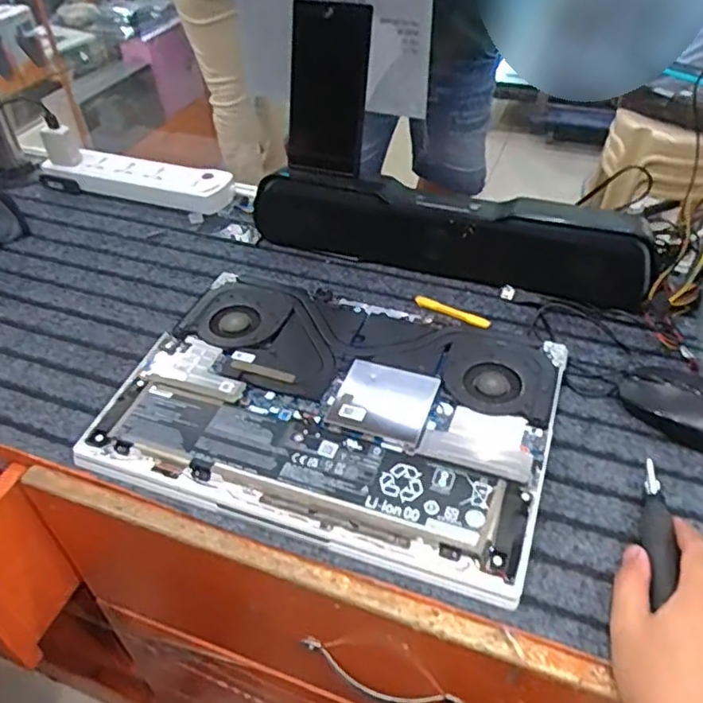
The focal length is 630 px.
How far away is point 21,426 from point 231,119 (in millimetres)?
1644

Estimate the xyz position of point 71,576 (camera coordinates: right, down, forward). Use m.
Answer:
(-0.283, 0.227, 0.641)

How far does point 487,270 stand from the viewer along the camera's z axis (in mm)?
708

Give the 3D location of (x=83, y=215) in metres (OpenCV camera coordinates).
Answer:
(-0.347, -0.176, 0.821)

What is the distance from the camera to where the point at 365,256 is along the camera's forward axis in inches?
28.17

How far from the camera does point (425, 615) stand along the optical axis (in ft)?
1.39

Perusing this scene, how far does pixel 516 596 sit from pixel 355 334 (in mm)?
268

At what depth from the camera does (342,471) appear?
1.577 feet

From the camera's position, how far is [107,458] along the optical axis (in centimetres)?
50.9

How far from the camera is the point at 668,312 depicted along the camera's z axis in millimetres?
641

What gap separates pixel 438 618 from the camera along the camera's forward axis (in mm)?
421

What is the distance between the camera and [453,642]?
0.41 m

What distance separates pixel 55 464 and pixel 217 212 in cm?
40.1

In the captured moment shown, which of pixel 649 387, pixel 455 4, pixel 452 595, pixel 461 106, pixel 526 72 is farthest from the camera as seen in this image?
pixel 526 72

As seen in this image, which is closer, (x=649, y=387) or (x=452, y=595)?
(x=452, y=595)

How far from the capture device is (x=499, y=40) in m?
2.31

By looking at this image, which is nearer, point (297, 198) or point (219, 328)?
point (219, 328)

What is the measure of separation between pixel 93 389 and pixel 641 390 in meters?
0.49

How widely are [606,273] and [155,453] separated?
50.9cm

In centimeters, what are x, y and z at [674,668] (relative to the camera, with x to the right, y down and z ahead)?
(18.1, 17.7, 35.4)

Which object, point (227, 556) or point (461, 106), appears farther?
point (461, 106)

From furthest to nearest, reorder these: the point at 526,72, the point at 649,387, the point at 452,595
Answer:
the point at 526,72 > the point at 649,387 > the point at 452,595

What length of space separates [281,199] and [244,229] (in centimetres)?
9.6
